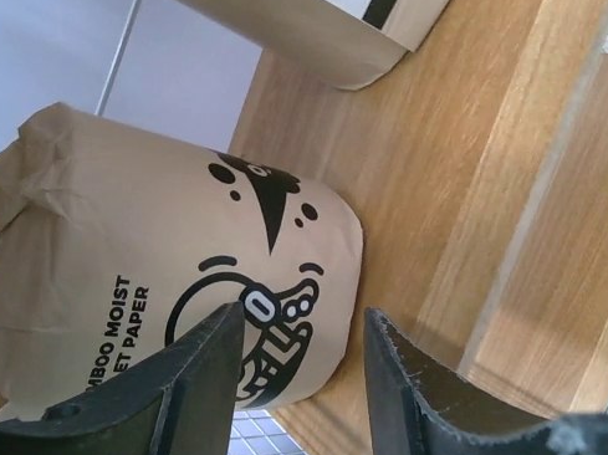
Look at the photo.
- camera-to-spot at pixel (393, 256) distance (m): 0.187
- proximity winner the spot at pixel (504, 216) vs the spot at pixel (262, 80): spot at pixel (504, 216)
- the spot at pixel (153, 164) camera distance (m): 0.150
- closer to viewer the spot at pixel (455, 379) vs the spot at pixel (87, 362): spot at pixel (455, 379)
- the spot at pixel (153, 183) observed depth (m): 0.146
